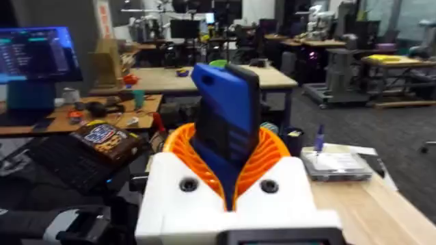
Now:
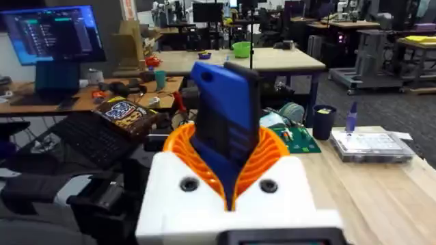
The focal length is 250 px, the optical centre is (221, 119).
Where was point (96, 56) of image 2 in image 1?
[72, 75]
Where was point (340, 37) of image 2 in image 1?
[312, 53]
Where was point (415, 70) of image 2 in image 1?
[378, 86]
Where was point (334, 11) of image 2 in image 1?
[305, 30]
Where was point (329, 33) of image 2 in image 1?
[301, 51]
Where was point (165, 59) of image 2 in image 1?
[143, 77]
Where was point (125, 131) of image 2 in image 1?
[105, 156]
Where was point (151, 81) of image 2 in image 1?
[129, 99]
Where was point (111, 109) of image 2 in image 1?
[90, 132]
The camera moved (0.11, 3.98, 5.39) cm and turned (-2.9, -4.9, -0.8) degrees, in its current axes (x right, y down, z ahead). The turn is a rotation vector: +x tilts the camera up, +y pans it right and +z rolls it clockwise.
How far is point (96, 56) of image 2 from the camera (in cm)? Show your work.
Match in image 1: (72, 75)
Lens distortion: small
Without the rotation = (72, 75) rotated by (2.9, 4.9, 0.8) degrees = (99, 62)
Parallax in y = 62 - 56 = 6 px, too small to triangulate
Depth ≈ 182.0 cm
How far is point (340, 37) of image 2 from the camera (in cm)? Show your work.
Match in image 1: (312, 53)
Lens distortion: small
Without the rotation = (312, 53) rotated by (2.9, 4.9, 0.8) degrees = (340, 38)
Parallax in y = 38 - 37 = 1 px, too small to triangulate
Depth ≈ 538.1 cm
